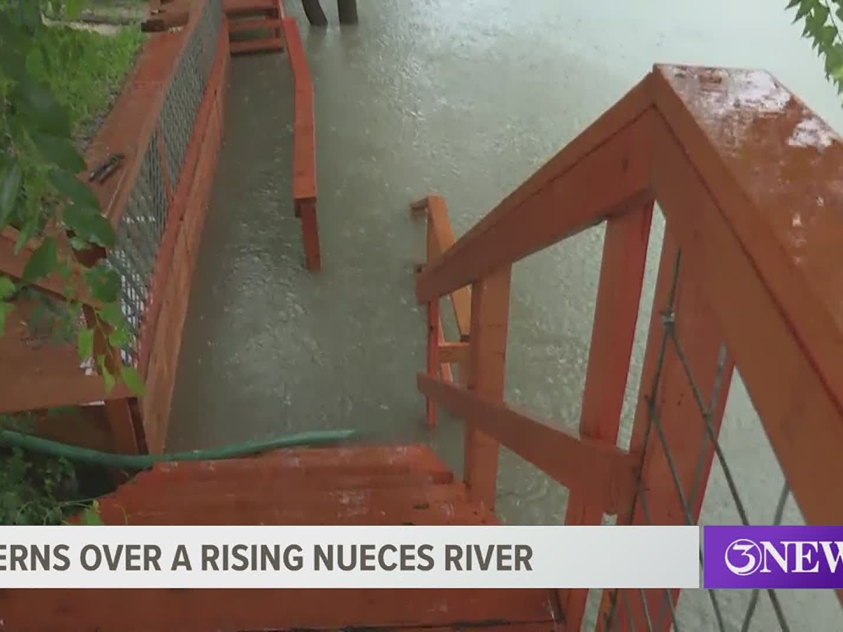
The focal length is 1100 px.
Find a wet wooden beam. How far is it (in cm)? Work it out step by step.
Pixel: (188, 191)
Endpoints: (144, 370), (225, 40)
Size in the image = sqrt((225 - 144)**2 + (370 - 40)**2) = 340 px
True size ~ 148.1 cm
Depth = focal length * true size / size in the image = 1100 * 148.1 / 340 = 479.1 cm
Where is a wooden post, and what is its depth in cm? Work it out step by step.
Pixel: (608, 359)
Endpoints: (568, 629), (648, 201)
Size in the image = sqrt((648 - 568)**2 + (629 - 201)**2) = 435 px
True size ~ 64.5 cm
Depth = focal length * true size / size in the image = 1100 * 64.5 / 435 = 163.1 cm
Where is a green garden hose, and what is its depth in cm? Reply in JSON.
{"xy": [152, 460], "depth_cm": 324.0}
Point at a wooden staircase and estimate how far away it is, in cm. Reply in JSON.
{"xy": [279, 504], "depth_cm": 239.4}
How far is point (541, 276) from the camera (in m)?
4.740
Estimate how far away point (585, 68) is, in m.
6.630
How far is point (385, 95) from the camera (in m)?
6.367
